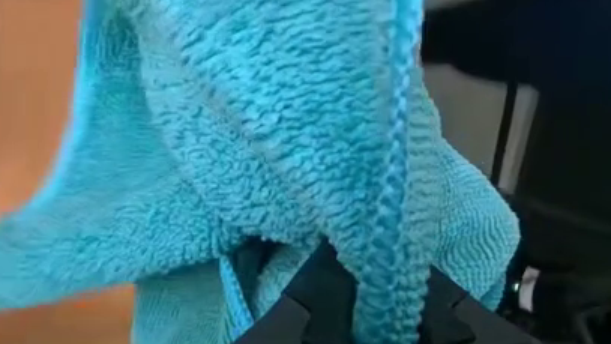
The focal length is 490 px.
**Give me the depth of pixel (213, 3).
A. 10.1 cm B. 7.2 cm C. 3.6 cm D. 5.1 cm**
A.

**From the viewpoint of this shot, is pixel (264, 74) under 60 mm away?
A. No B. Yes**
A.

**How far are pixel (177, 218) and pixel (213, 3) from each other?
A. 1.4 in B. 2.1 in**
B.

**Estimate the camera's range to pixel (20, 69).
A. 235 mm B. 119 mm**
A.

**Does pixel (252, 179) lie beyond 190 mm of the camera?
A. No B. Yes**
A.

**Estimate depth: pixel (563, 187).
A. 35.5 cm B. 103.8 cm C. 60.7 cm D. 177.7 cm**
D.

